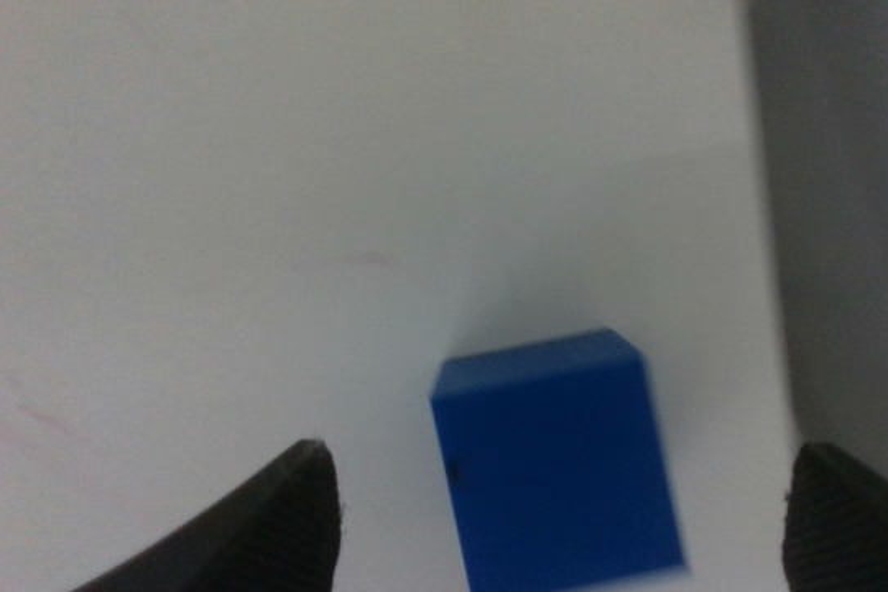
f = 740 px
How far forward of the tool tip is the blue cube, along the tool axis? Answer in cm.
4.2 centimetres
Is the blue cube on the gripper's line, within 2 centimetres? True or false?
true
